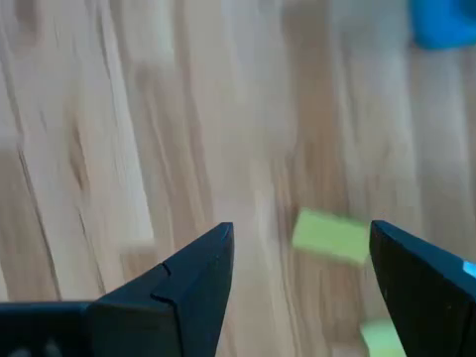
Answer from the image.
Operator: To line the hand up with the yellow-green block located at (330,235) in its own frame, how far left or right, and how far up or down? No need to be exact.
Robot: 3 centimetres right and 7 centimetres down
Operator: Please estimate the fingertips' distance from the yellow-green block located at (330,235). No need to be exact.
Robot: 15 centimetres
